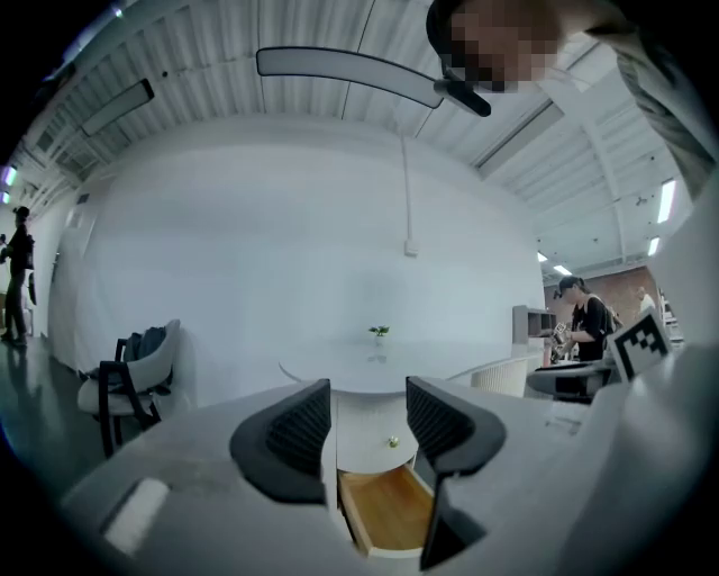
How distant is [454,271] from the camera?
1.177 metres

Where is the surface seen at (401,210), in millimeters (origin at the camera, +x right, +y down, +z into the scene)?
(290, -568, 1155)

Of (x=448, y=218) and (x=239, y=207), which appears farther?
(x=448, y=218)

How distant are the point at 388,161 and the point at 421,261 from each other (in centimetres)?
91.7

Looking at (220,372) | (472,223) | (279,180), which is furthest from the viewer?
(472,223)

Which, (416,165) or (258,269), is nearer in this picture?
(258,269)

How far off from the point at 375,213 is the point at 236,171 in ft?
3.400

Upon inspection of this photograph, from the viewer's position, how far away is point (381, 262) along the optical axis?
1034 mm

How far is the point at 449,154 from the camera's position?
1.056 metres

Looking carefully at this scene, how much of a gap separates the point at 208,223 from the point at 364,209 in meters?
0.997

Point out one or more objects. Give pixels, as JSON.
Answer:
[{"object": "drawer", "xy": [389, 505]}]

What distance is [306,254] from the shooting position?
3.030ft

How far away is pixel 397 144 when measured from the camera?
1066 mm

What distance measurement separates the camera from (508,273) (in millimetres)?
1375

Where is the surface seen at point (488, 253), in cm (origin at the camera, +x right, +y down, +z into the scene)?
(115.6, -32.2, 132.9)

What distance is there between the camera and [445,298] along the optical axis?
3.652 feet

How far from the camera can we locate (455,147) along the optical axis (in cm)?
98.3

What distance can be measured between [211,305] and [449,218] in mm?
1765
